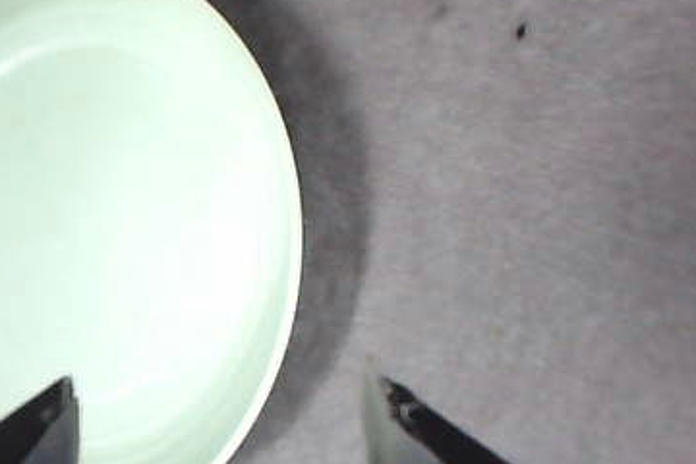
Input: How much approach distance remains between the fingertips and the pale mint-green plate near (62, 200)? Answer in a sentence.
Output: The fingertips would draw even with the pale mint-green plate near (62, 200) after a forward move of 191 millimeters.
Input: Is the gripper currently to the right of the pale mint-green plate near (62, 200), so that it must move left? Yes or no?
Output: yes
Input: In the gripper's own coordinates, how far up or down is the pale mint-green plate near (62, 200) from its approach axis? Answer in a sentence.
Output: The up/down move of the end effector in its own frame that lines it up with the pale mint-green plate near (62, 200) is 30 millimeters down.
